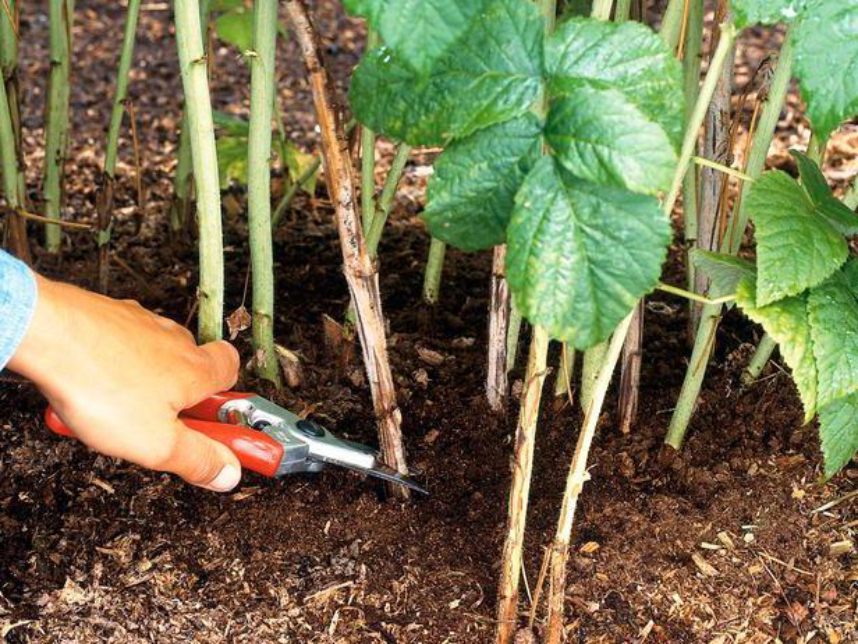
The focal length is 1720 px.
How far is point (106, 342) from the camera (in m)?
0.880
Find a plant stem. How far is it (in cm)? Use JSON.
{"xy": [731, 248], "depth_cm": 101.0}
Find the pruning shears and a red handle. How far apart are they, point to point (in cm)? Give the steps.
Pruning shears: pixel (273, 439), depth: about 95.6 cm
Red handle: pixel (229, 435), depth: about 94.2 cm
Offset across the image: about 2.3 cm
Depth offset = 95.6 - 94.2 = 1.4 cm
Straight-line distance = sqrt(offset across the image^2 + depth offset^2) = sqrt(2.3^2 + 1.4^2) = 2.7 cm
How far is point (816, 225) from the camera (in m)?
0.848
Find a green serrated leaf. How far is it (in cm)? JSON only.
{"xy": [581, 253], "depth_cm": 74.6}
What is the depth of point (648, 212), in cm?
74.5
